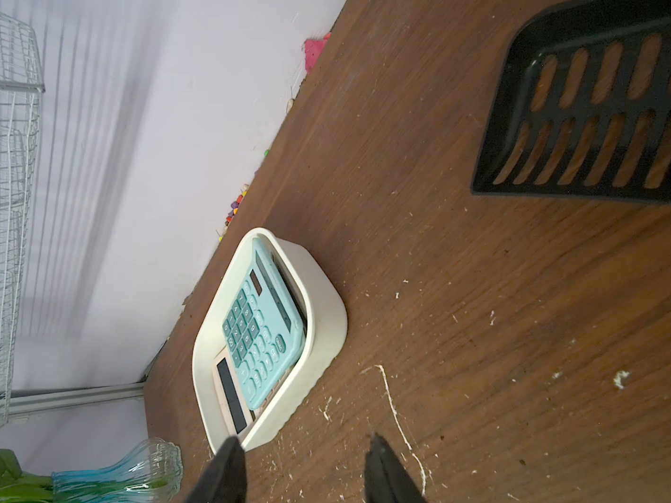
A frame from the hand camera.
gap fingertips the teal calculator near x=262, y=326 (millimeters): 248
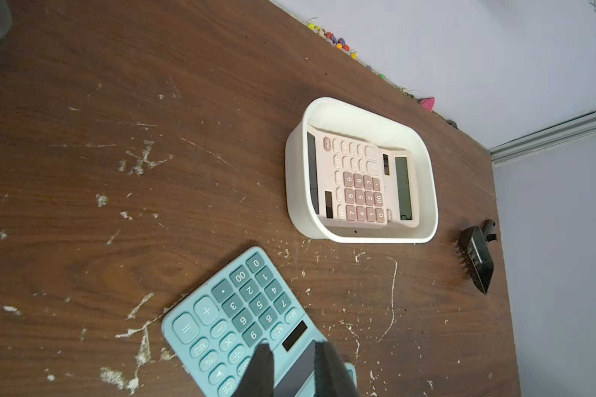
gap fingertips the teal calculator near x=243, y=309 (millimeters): 170
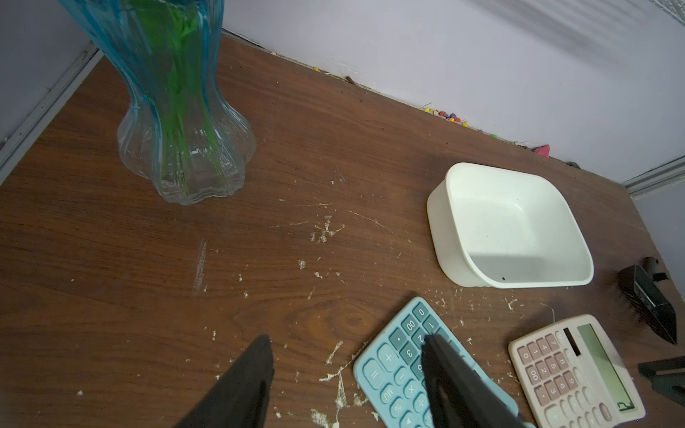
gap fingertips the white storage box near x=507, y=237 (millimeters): 402
